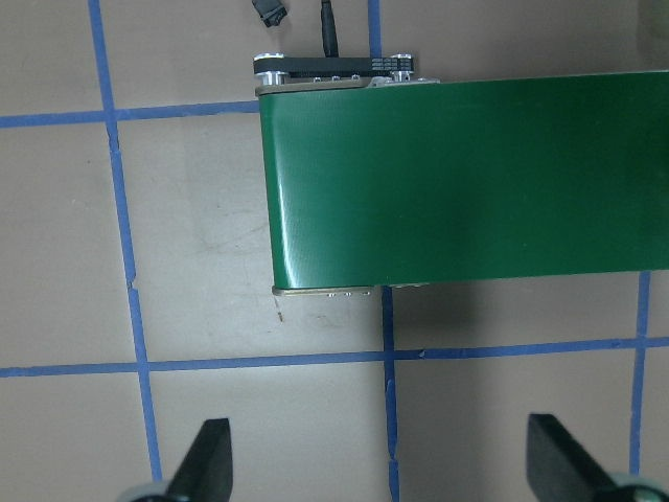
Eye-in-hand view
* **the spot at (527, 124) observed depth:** 36.1 cm.
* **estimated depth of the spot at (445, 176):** 36.7 cm.
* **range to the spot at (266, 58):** 35.3 cm.
